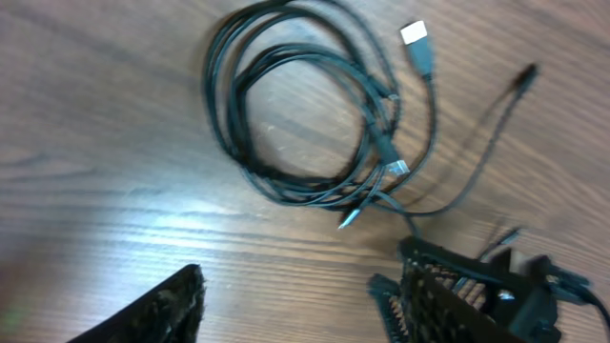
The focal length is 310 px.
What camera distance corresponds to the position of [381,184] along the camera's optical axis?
293mm

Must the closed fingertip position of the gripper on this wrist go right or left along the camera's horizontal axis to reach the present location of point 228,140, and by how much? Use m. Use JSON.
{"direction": "left", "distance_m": 0.060}

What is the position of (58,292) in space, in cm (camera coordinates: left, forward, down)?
(21.0, 26.0, 10.2)

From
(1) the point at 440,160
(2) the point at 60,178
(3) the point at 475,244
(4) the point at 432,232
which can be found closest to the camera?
(2) the point at 60,178

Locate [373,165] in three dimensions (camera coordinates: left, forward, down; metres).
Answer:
(-0.061, 0.282, -0.006)

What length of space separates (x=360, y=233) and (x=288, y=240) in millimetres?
74

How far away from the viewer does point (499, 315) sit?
17.5 centimetres

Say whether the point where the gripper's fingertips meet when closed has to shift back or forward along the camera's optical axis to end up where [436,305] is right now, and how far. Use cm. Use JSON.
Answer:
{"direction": "back", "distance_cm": 2.4}

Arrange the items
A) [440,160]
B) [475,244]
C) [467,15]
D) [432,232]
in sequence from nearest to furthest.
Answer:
[467,15] → [440,160] → [432,232] → [475,244]

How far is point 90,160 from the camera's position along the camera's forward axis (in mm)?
226

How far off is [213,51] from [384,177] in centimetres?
18.1

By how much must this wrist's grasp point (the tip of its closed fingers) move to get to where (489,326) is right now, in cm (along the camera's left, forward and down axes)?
(-3.7, -3.5, -0.3)

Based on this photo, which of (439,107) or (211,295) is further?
(211,295)

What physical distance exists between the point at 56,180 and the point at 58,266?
78 mm

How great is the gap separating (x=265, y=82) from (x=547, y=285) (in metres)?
0.258

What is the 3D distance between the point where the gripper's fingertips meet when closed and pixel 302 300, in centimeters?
25.4

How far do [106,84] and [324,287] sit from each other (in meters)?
0.267

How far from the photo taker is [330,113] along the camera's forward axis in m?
0.254

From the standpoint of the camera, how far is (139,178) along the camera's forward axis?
0.239 m

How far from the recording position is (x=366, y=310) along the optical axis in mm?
357

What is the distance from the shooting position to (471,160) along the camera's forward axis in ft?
1.007

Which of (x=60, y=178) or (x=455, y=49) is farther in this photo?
(x=455, y=49)

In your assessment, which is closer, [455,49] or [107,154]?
[107,154]

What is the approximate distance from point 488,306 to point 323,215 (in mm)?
148

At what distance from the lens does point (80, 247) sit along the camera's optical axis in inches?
9.82

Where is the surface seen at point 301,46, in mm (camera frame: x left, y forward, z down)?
(3, 226, -92)

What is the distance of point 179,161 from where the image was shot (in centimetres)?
24.1
